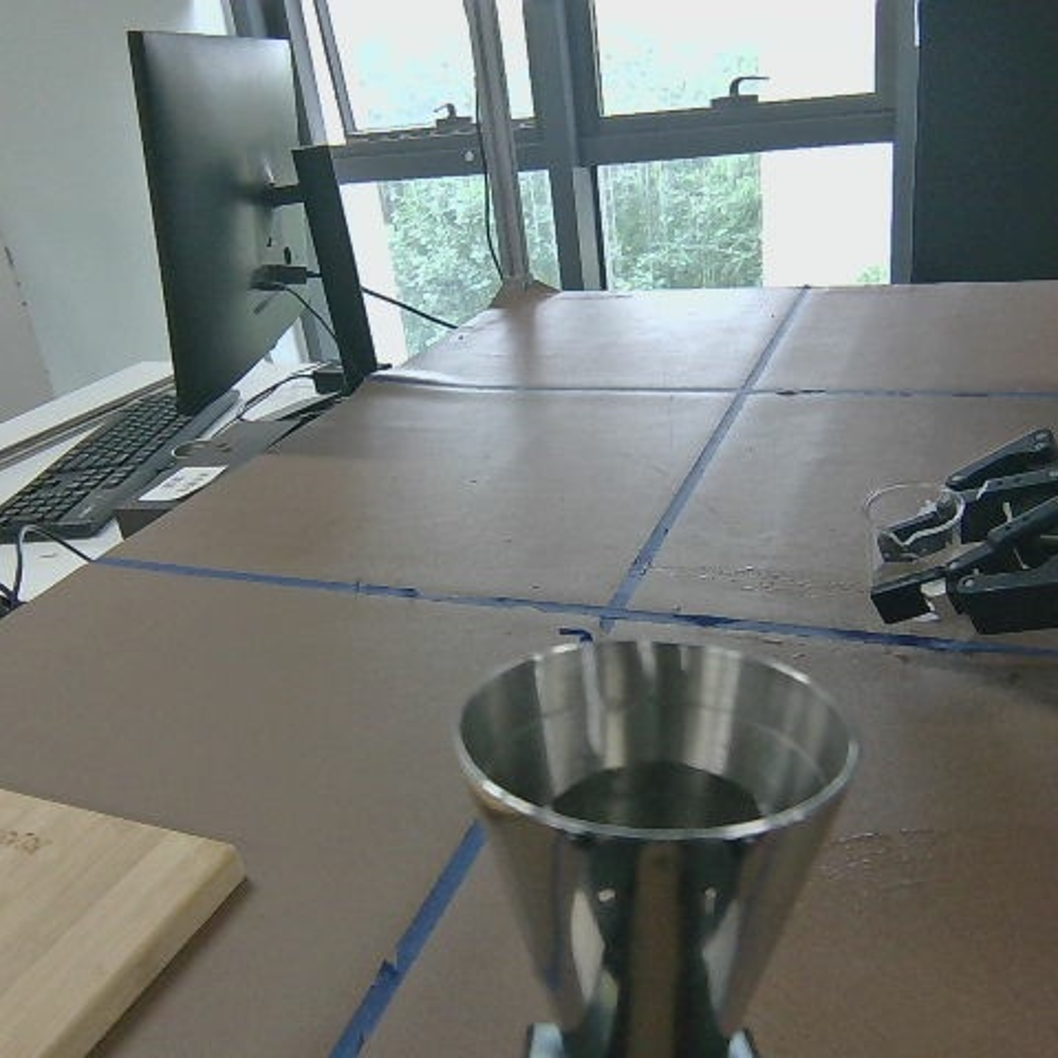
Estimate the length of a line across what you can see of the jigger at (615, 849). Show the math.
Real span ~ 6.2 cm
Endpoints: (492, 849), (818, 849)
Span in pixels = 818 - 492 = 326 px
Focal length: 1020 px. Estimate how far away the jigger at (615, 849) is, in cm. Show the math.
Depth = focal length * real span / span in pixels = 1020 * 6.2 / 326 = 19.4 cm
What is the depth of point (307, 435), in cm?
95.7
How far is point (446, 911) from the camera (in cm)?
40.7
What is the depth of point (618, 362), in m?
1.067
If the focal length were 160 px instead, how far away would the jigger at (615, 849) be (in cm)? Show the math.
Depth = focal length * real span / span in pixels = 160 * 6.2 / 326 = 3.0 cm
